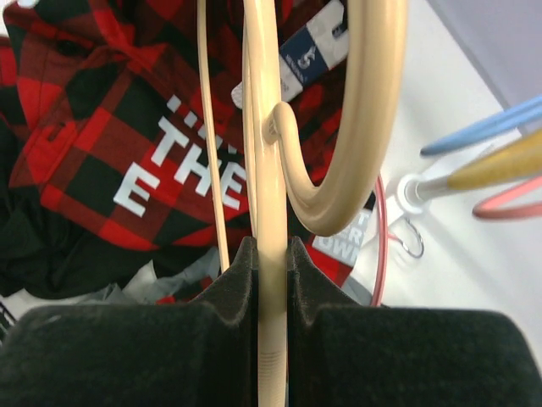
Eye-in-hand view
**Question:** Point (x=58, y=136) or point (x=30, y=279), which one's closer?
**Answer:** point (x=58, y=136)

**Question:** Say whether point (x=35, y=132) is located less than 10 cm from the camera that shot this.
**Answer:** no

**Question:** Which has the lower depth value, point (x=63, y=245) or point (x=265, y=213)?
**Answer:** point (x=265, y=213)

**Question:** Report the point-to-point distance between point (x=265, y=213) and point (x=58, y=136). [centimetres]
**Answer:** 19.8 cm

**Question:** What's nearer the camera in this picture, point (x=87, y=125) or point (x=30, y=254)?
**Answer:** point (x=87, y=125)

